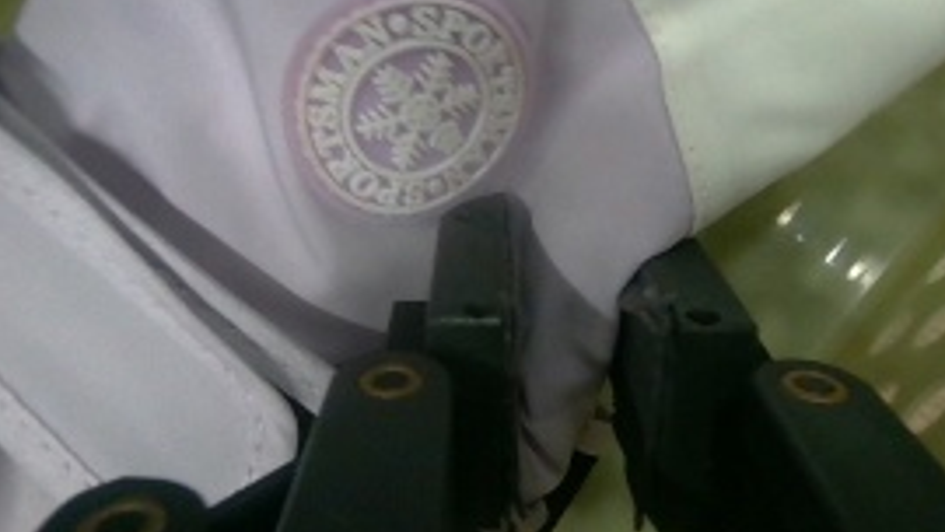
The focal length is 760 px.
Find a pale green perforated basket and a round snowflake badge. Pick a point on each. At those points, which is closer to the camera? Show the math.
Pale green perforated basket: pixel (887, 281), depth ≈ 13.7 cm
Round snowflake badge: pixel (428, 47), depth ≈ 8.8 cm
Depths: 8.8 < 13.7
Closer to the camera: round snowflake badge
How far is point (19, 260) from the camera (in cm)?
9.0
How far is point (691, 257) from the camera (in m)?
0.088
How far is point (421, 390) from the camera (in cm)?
6.8
